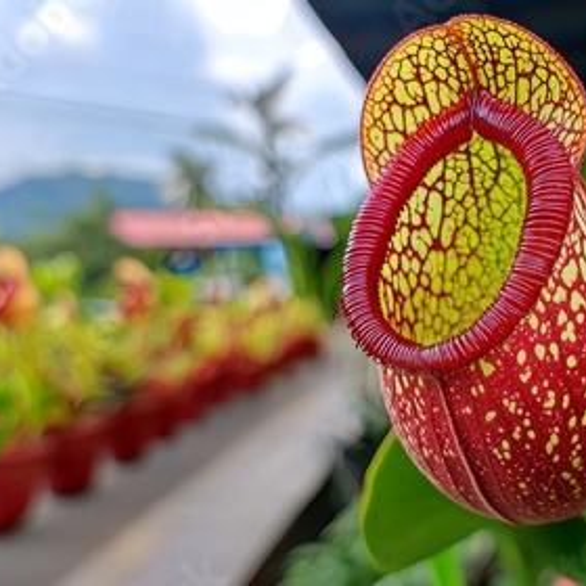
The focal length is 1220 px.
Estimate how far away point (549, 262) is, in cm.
30.9
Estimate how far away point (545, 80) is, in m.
0.341
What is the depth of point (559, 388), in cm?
31.2
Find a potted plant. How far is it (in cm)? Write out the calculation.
Location: (70, 377)
Endpoints: (59, 256), (78, 492)
Size in pixels = √((78 - 59)² + (492 - 256)²) = 237 px
Physical size ≈ 34.7 cm
Distance = focal length · physical size / size in pixels = 1220 · 34.7 / 237 = 178.6 cm
